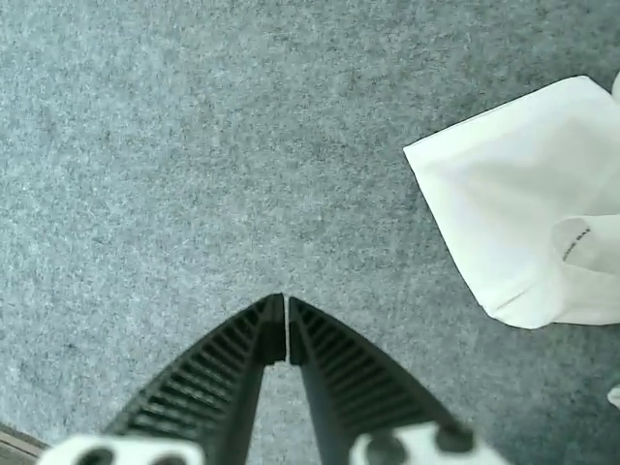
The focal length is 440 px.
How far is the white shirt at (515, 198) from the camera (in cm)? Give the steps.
Actual span ≈ 13.0 cm
Edge pixels: (510, 102), (523, 327)
Span in pixels = √((523 - 510)² + (327 - 102)²) = 225 px
Depth = focal length · actual span / span in pixels = 440 · 13.0 / 225 = 25.4 cm
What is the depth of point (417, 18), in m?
0.270
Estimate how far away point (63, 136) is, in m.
0.326
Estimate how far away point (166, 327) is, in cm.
30.5
